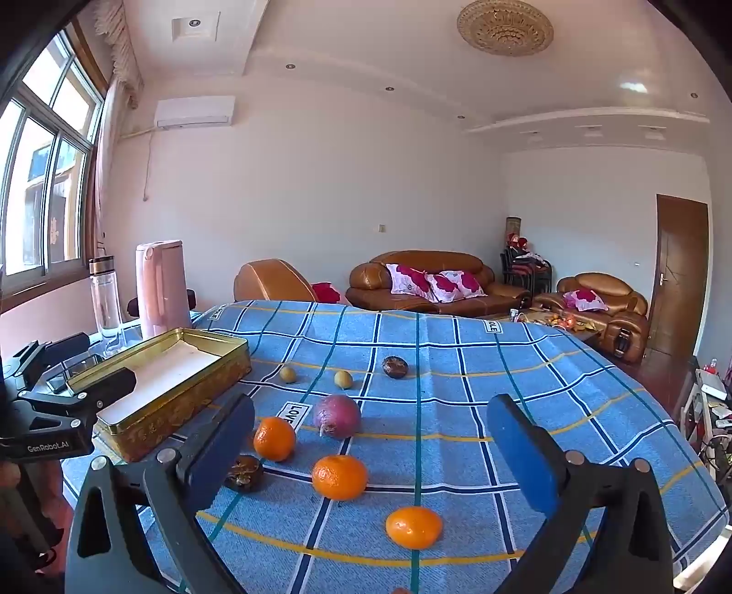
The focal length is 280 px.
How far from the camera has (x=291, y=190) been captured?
8.201 feet

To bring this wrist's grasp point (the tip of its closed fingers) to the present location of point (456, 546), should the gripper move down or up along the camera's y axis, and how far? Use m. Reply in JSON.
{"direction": "down", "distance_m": 0.142}

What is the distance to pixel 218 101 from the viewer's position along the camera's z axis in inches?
68.09

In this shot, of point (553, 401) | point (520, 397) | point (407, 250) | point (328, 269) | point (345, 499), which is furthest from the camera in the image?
point (407, 250)

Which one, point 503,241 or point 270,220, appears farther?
point 503,241

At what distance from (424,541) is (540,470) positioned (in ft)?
0.47

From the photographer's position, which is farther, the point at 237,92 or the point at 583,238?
the point at 583,238

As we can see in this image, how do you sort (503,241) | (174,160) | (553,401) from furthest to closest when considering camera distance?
(503,241)
(174,160)
(553,401)

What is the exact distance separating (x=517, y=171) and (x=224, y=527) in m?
5.19

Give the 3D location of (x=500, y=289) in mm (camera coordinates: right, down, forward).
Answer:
(1679, -319, 3312)

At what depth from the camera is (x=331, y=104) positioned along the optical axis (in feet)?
7.91

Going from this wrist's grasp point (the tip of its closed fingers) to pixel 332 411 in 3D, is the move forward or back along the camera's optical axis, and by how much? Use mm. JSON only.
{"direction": "forward", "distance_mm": 148}

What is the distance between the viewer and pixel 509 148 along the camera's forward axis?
3.67 meters

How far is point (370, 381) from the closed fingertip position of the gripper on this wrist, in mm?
300

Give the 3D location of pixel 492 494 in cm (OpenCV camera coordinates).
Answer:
(11.3, 16.7, 20.3)

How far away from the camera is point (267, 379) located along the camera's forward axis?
16.13 inches

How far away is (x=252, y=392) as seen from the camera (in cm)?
37.6

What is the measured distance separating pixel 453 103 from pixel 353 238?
224.1 centimetres

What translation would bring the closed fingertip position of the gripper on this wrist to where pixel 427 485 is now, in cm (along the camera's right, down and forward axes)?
(5.2, 12.2, 9.3)

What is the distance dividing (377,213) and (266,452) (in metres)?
3.08

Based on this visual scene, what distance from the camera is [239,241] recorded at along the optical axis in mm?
2388

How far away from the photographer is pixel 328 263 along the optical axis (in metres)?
2.89

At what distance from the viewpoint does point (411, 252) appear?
3122 millimetres

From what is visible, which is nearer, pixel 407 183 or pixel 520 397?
pixel 520 397

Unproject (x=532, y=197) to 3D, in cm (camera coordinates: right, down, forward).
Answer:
(263.1, -189.8, 368.4)

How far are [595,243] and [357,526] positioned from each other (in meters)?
4.35

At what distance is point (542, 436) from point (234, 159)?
9.442ft
